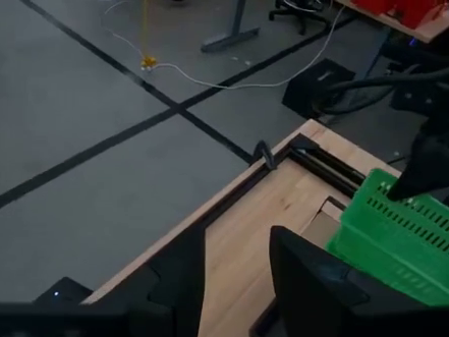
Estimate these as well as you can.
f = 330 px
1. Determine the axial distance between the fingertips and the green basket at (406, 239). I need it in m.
Approximately 0.277 meters.
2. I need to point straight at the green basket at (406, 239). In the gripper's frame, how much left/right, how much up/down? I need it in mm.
Move the gripper 238 millimeters to the right and 153 millimeters down.
